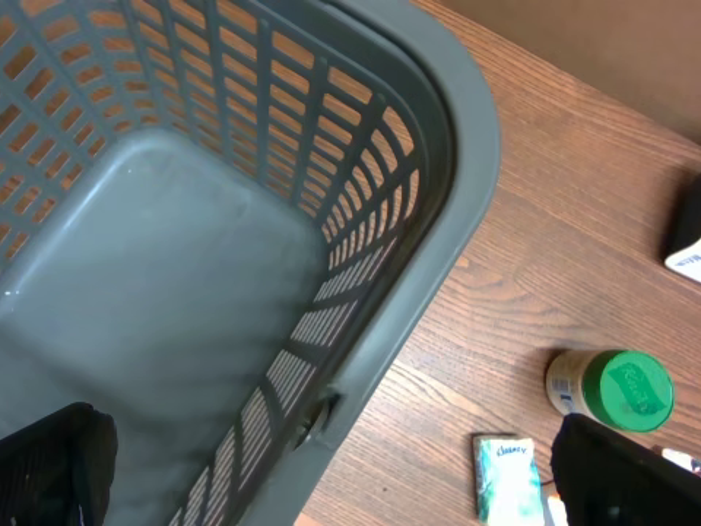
(1) Checking: how far is the spot at pixel column 63, row 92 from my camera right now?
Solution: About 13 in.
(2) The spot at pixel column 27, row 100 to the spot at pixel column 110, row 300, how far?
Solution: About 7 in.
(3) distance from camera to the spot at pixel column 27, row 100?
Solution: About 12 in.
(4) How far back from the lens is the spot at pixel column 60, row 405?
Solution: About 15 in.
(5) I want to know how far the spot at pixel column 418, row 452 is from the camera.
Solution: About 18 in.
(6) How far back from the lens is the spot at pixel column 43, row 98?
Solution: About 12 in.
